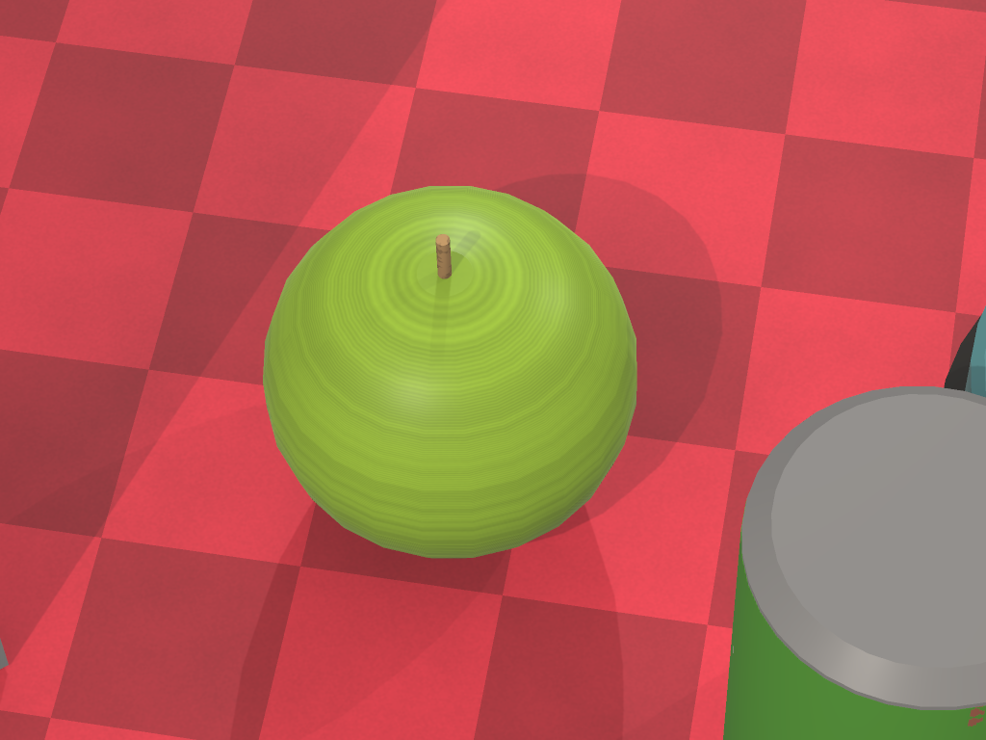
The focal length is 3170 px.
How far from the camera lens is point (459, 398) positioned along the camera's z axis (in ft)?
1.82

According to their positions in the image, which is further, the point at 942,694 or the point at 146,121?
the point at 146,121

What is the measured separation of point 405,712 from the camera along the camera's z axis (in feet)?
1.92

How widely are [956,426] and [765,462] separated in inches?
1.10

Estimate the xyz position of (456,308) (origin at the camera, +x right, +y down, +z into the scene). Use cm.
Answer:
(-0.6, -1.1, 55.7)

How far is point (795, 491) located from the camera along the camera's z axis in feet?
1.49

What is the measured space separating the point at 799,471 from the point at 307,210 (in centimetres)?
21.5

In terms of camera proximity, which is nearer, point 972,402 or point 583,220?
point 972,402

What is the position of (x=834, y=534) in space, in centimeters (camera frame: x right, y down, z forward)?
(4.8, 2.3, 44.9)

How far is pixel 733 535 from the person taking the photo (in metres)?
0.60

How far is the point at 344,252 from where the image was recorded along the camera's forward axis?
0.57 m

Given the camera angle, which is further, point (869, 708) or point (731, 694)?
point (731, 694)

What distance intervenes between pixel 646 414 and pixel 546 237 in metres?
0.06

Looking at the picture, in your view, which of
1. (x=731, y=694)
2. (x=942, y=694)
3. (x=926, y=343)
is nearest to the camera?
(x=942, y=694)

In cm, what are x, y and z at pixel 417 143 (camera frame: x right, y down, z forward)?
(-1.6, -4.7, 65.7)

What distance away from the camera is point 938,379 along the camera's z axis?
0.62 metres

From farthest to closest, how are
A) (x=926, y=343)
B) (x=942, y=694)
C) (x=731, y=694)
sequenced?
1. (x=926, y=343)
2. (x=731, y=694)
3. (x=942, y=694)

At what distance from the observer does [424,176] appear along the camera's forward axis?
0.65 metres

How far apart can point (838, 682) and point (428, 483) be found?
0.14 metres

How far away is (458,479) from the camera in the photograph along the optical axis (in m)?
0.56

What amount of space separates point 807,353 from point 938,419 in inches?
6.60

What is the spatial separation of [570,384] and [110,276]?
12.3 centimetres

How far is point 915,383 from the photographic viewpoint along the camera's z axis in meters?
0.62
